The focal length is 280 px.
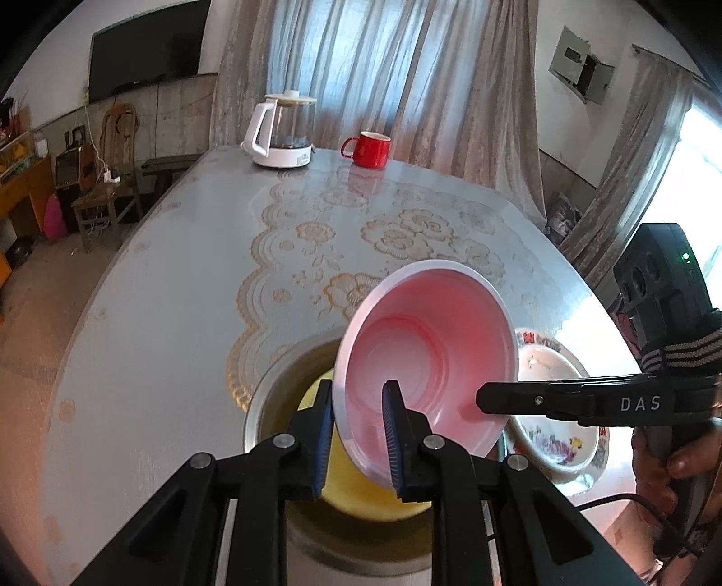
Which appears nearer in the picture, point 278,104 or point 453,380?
point 453,380

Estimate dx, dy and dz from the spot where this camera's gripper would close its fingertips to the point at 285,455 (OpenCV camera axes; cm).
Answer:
(-2.1, 0.6, -6.0)

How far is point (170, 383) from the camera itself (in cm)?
19.3

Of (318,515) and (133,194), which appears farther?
(133,194)

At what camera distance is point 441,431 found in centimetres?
15.9

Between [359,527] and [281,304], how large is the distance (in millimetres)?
220

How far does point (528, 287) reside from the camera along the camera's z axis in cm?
43.2

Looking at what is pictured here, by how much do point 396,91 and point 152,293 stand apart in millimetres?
1824

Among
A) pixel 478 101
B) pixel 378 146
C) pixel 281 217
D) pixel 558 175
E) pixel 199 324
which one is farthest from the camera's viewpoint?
pixel 558 175

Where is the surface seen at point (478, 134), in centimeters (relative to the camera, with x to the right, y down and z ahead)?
(78.2, -117.8, 140.4)

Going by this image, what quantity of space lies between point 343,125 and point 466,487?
1.869 m

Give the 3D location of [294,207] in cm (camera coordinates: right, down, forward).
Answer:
(-10.4, -17.6, 42.6)

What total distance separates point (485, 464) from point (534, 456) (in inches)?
6.63

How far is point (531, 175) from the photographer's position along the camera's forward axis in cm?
158.5

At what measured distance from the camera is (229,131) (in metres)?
1.364

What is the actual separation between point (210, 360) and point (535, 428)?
322mm

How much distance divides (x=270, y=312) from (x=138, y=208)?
6.990ft

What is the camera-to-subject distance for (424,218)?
502 millimetres

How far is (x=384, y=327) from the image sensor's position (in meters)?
0.163

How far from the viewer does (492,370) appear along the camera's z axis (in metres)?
0.154

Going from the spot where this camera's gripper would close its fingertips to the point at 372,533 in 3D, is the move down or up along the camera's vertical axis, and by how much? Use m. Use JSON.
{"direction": "down", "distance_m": 0.097}

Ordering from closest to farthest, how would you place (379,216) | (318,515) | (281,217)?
(318,515), (281,217), (379,216)

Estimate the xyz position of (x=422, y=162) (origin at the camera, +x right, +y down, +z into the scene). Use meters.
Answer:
(0.441, -1.038, 1.660)

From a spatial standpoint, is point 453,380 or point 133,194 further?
point 133,194

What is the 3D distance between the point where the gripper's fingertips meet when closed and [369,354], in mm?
31

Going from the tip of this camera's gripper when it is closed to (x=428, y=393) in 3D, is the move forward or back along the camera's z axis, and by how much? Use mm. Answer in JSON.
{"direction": "forward", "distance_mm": 40}

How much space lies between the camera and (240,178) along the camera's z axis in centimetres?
47.6
